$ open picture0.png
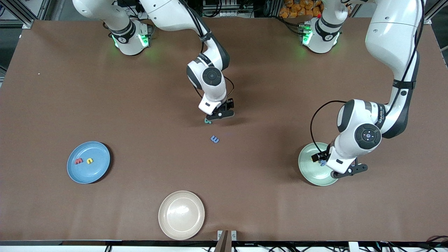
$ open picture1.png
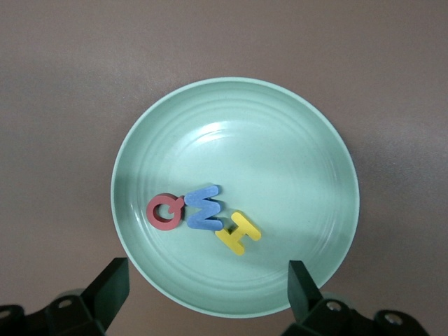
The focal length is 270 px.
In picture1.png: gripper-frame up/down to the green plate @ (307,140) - Up: 3 in
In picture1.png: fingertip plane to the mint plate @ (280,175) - 3 in
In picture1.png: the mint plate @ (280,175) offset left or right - Right: 2 in
